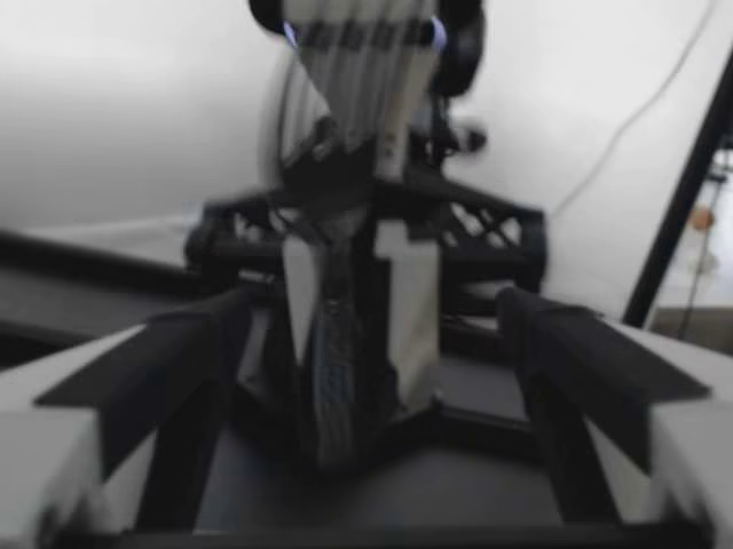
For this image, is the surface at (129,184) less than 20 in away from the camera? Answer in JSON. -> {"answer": false}
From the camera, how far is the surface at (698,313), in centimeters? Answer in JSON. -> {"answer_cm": 91.6}
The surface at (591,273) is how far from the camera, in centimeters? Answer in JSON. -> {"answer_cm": 81.5}
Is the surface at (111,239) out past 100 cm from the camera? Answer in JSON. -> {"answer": false}
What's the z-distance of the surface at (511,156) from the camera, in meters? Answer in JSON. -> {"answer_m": 0.750}
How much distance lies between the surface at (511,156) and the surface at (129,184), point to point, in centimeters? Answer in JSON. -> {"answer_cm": 41.7}
